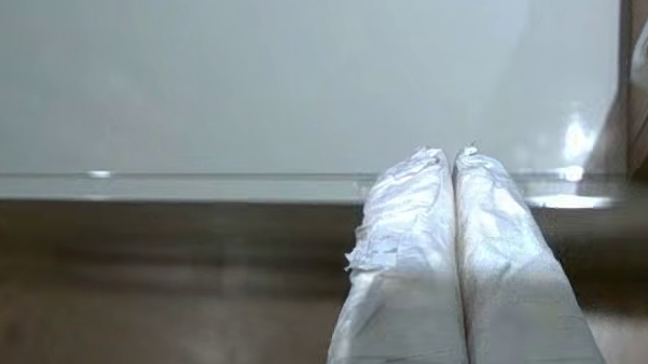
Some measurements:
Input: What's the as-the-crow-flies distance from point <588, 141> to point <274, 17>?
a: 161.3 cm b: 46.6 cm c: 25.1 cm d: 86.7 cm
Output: c
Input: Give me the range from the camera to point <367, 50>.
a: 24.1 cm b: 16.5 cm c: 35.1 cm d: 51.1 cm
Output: d
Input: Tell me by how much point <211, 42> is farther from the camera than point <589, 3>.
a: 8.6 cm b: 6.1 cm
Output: a
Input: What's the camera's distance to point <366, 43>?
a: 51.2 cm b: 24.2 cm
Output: a
